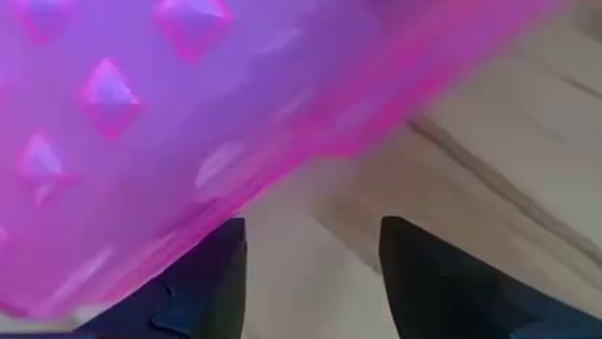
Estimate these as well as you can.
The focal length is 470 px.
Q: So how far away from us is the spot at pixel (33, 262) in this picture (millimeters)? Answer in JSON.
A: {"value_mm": 143}
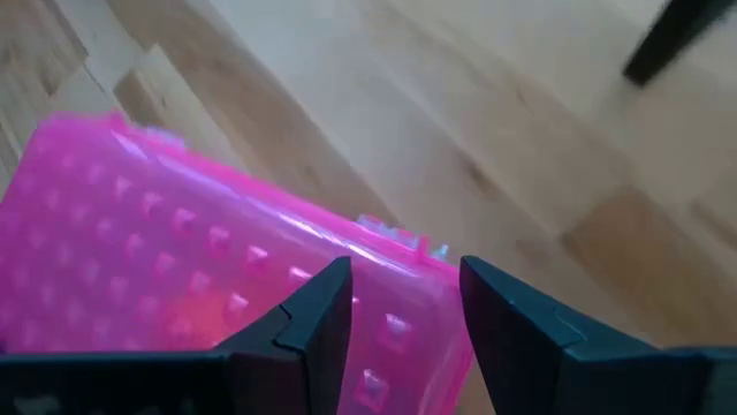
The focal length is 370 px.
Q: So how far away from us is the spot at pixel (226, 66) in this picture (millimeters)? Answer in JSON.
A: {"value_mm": 218}
